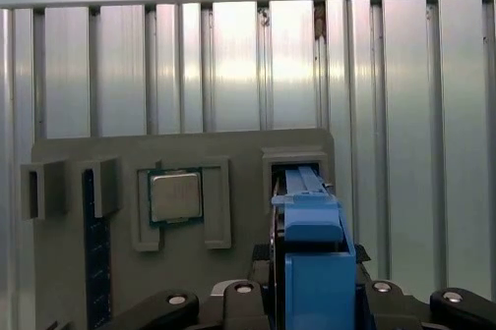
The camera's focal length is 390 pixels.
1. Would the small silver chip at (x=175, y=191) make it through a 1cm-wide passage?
No
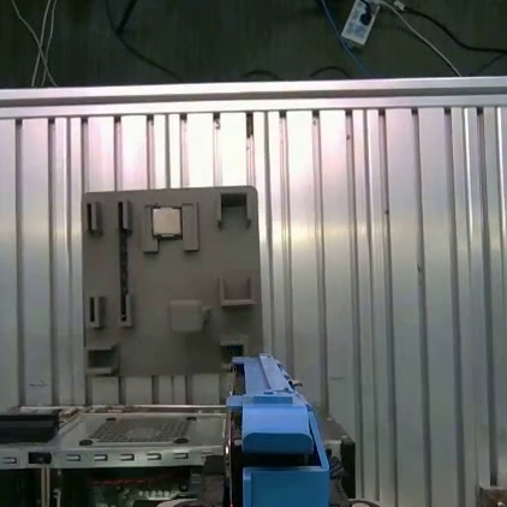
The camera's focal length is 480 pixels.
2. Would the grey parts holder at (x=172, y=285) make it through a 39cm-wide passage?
Yes
